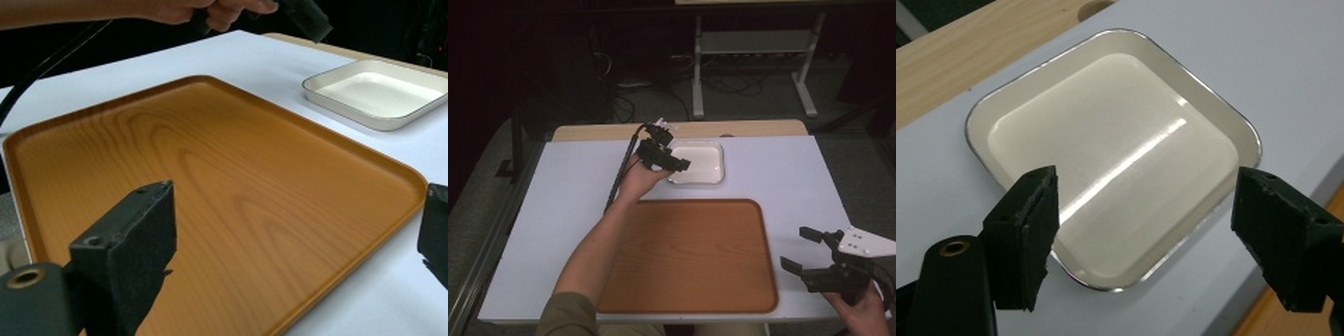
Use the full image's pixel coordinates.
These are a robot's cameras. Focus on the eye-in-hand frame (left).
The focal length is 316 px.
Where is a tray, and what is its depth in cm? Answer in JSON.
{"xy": [199, 189], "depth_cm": 27.8}
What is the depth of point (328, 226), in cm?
23.2
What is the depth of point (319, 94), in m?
0.383
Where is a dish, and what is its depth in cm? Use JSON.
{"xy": [378, 90], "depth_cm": 41.2}
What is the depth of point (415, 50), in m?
1.607
